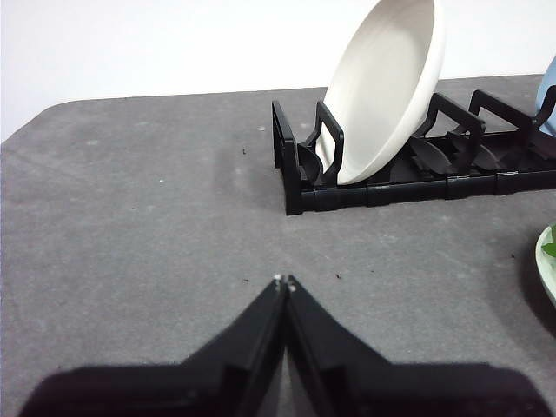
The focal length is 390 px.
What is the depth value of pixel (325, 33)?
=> ~69.9 centimeters
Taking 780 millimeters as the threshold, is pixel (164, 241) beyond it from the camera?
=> no
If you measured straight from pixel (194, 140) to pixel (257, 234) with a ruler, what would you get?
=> ~24.2 centimeters
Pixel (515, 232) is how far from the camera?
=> ~35.1 centimeters
